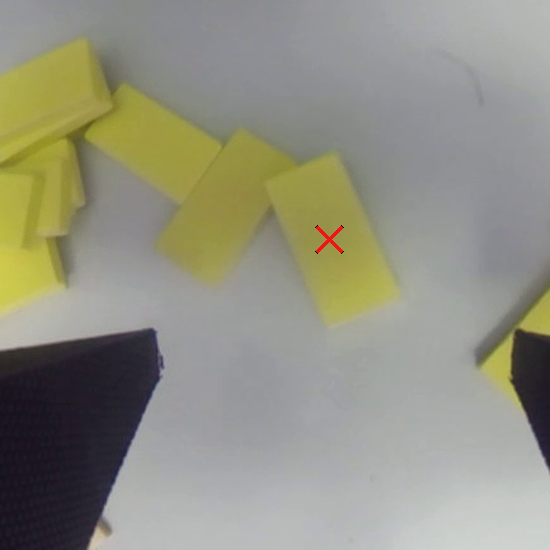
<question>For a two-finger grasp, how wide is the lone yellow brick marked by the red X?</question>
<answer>Around 2.1 cm, I'd say.</answer>
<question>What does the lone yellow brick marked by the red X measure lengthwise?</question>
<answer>Roughly 4.2 cm at its longest.</answer>
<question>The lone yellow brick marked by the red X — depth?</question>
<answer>Estimated at 15.0 cm.</answer>
